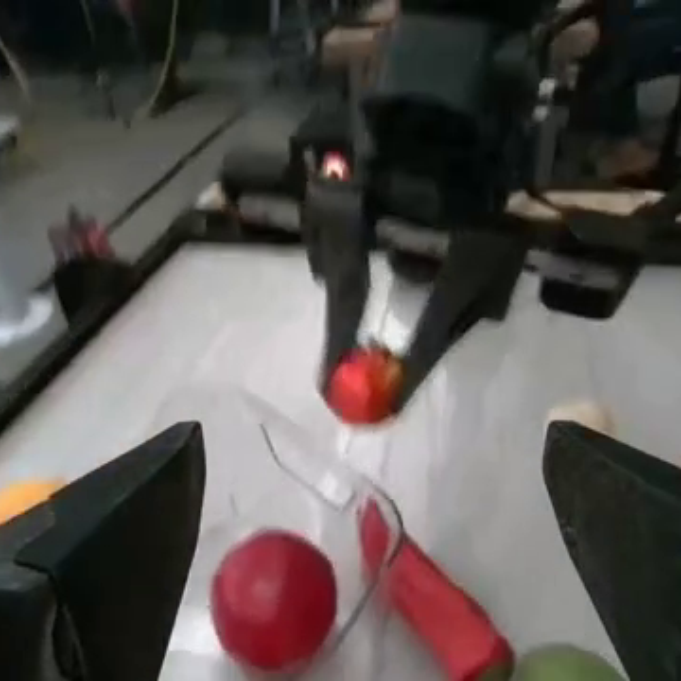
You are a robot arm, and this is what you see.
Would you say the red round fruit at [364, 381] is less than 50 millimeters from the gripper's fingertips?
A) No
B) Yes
A)
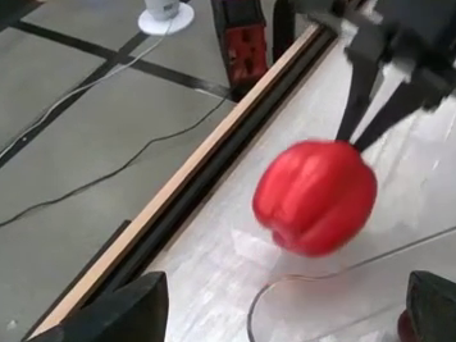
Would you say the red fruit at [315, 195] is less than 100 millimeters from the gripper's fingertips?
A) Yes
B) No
B)
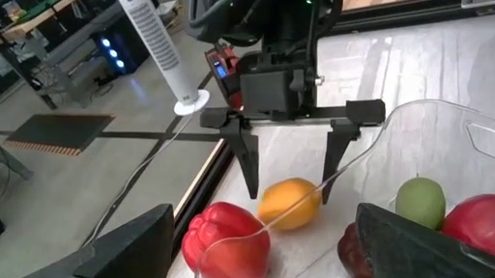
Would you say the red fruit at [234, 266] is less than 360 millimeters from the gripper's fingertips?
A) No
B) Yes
B)
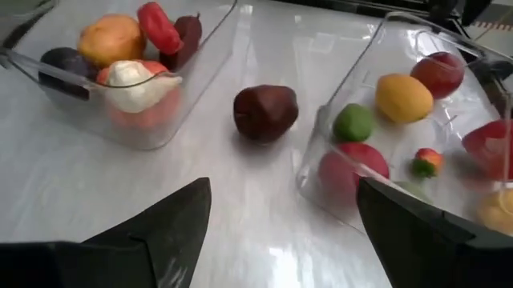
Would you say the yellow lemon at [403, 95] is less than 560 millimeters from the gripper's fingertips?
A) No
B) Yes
B)
